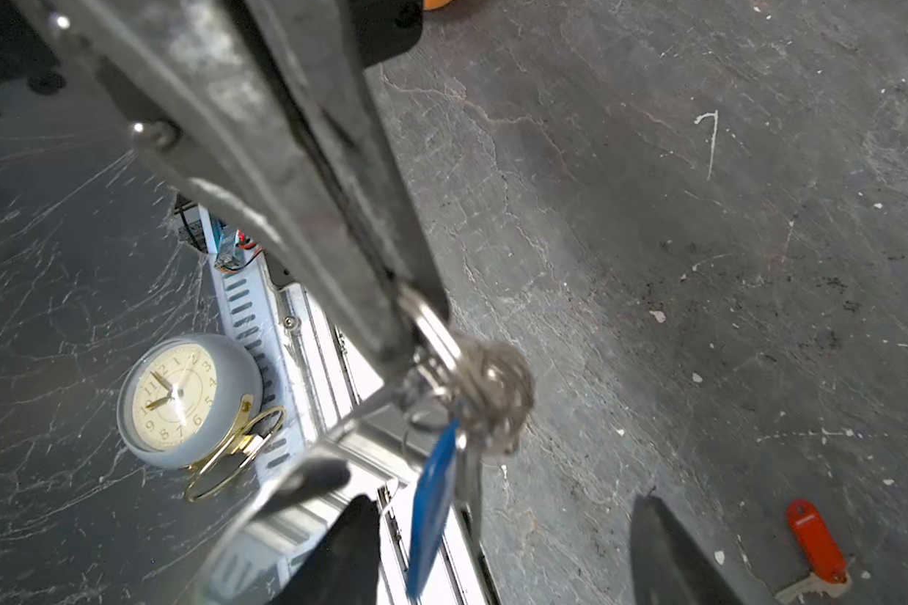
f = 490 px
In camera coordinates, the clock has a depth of 0.337 meters.
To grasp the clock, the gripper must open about 0.102 meters.
